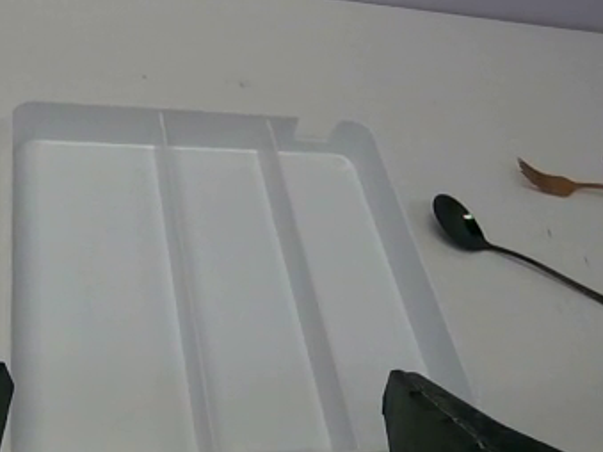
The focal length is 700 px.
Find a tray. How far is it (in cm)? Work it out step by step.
Pixel: (223, 294)
Edges: (13, 302), (436, 307)
Span in the image = √((436 − 13)² + (307 − 302)²) = 423 px
Real span ≈ 26.9 cm
Depth = focal length × real span ÷ span in the image = 700 × 26.9 ÷ 423 = 44.5 cm
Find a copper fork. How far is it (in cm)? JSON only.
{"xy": [554, 184], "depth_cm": 59.3}
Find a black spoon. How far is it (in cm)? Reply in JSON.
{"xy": [452, 214], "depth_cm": 51.9}
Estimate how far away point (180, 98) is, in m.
0.554
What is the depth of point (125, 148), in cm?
50.4
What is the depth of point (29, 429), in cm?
37.4
